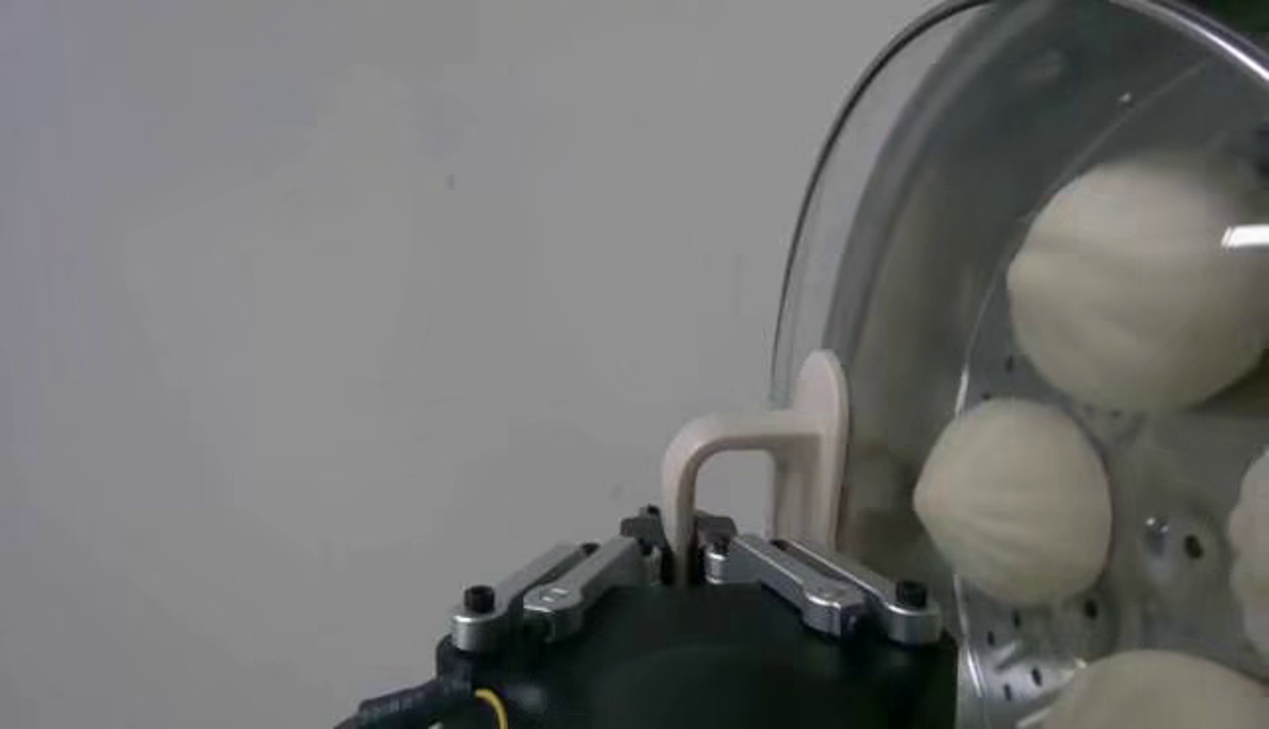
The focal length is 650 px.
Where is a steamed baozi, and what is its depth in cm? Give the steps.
Pixel: (1014, 502)
Endpoints: (967, 413), (1070, 598)
Span in the image = √((1070 - 967)² + (598 - 413)²) = 212 px
True span ≈ 7.8 cm
Distance from the camera = focal length × true span / span in the image = 650 × 7.8 / 212 = 23.9 cm
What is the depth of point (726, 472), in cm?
51.6
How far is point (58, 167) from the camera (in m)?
0.466
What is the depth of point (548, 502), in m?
0.510
